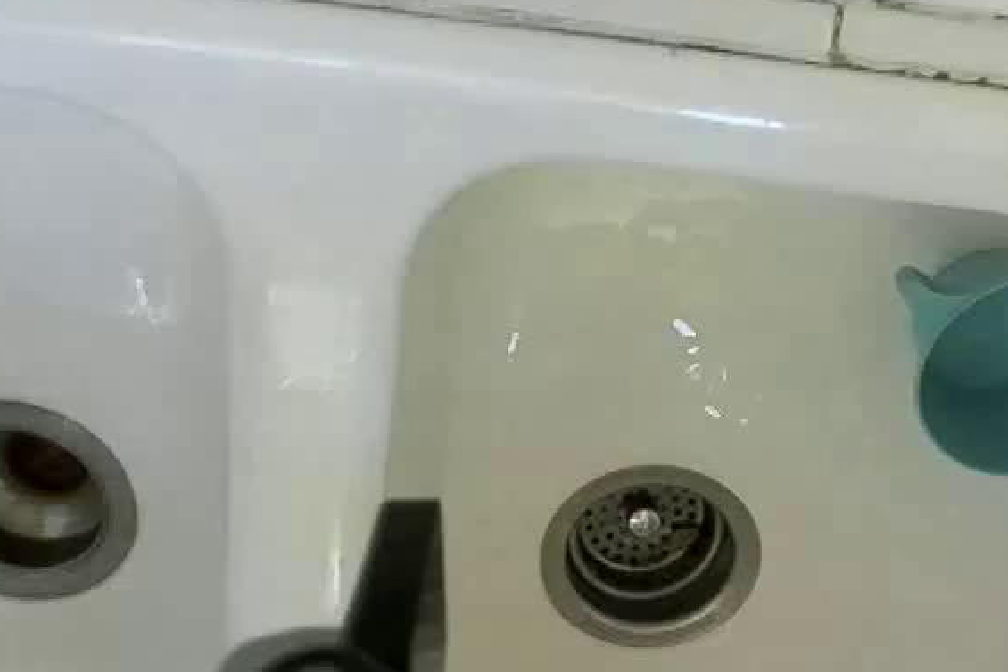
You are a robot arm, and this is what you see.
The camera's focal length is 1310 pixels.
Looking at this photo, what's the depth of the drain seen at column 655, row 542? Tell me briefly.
From the lens, the drain seen at column 655, row 542 is about 66.8 cm away.
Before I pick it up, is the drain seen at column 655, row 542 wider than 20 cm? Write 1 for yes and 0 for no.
0
